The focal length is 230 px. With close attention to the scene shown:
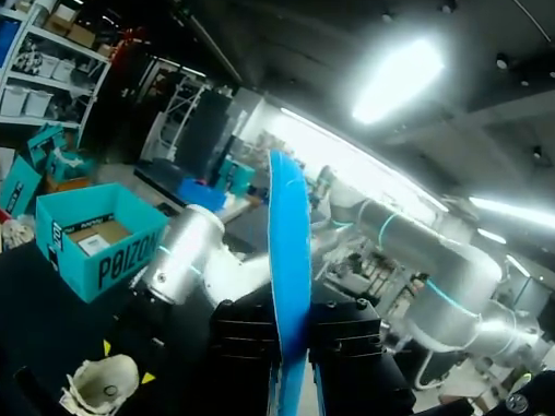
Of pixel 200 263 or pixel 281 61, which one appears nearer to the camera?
pixel 200 263

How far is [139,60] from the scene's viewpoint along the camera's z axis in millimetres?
3004

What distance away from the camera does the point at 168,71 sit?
3.82 metres

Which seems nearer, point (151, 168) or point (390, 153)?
point (151, 168)

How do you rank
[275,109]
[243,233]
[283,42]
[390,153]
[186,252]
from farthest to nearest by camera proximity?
[275,109] > [390,153] > [283,42] > [243,233] > [186,252]

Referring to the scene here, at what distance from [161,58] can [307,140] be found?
13.223ft

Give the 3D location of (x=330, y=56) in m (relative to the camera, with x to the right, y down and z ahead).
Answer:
(0.834, -2.496, 3.133)

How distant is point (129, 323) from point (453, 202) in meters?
6.40

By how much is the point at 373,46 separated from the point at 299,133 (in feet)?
11.45

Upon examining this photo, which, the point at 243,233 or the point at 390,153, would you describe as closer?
the point at 243,233

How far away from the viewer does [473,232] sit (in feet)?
14.83

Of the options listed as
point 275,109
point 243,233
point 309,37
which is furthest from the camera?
point 275,109

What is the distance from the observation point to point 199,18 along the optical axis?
294.1 cm

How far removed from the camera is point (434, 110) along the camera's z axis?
8.990 ft

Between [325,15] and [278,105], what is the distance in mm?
3578

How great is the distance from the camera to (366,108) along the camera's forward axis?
10.984 feet

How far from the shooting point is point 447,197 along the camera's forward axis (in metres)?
4.67

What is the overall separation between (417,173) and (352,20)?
4.21 m

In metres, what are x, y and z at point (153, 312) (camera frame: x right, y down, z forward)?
(-0.226, 0.190, 0.343)

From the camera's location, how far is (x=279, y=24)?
9.441 feet

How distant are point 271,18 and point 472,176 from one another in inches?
196.83

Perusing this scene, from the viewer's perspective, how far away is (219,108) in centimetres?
175.8

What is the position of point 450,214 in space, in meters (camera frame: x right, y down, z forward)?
(4.558, 0.226, 4.869)
